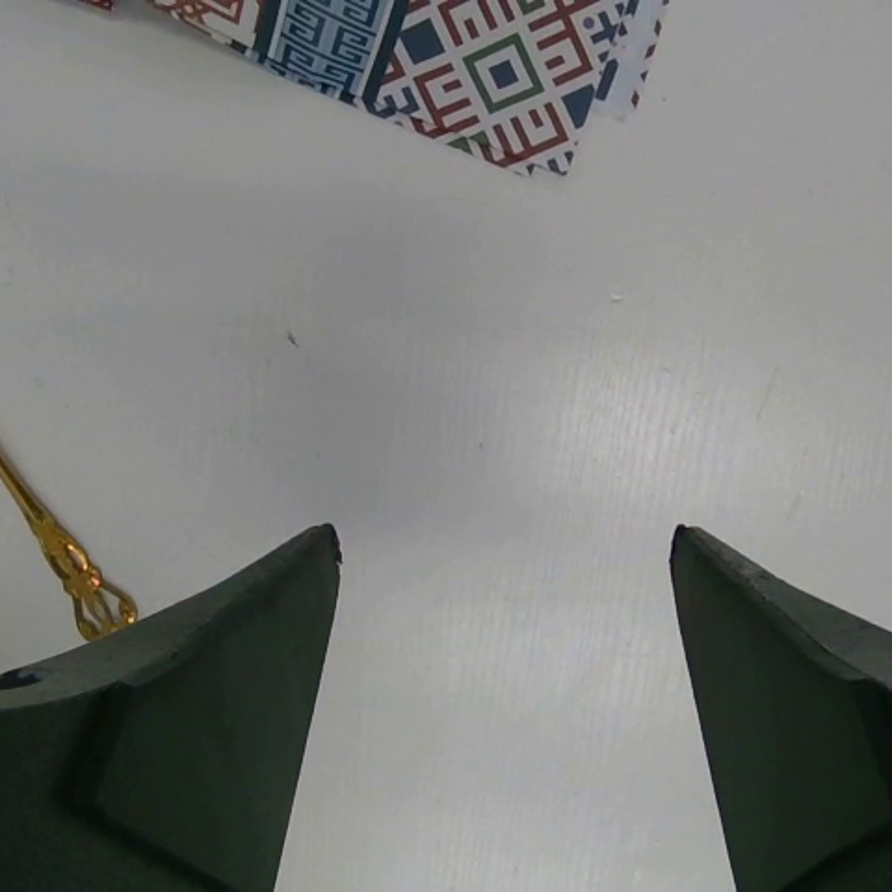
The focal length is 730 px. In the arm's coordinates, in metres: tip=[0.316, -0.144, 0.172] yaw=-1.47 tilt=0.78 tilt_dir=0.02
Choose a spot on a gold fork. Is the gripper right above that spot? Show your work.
Gold fork: at (84, 584)
Spot straight below the gripper: (481, 456)
Offset right in the image ≈ -0.168 m
Offset up in the image ≈ -0.053 m
Image right, in the arm's axes = (cos(yaw), sin(yaw)) = (cos(-1.47), sin(-1.47)) = (0.101, -0.995)
Image up, in the arm's axes = (-sin(yaw), cos(yaw)) = (0.995, 0.101)
Move = offset right × image right + offset up × image up = -0.168 × (0.101, -0.995) + (-0.053) × (0.995, 0.101) = (-0.070, 0.162) m
New position = tip + move = (0.316, -0.144) + (-0.070, 0.162) = (0.246, 0.018) m
Length of the move = √((-0.070)² + 0.162²) = 0.176 m
Lined up (within 0.02 m)? 0.176 ≥ 0.02, so no
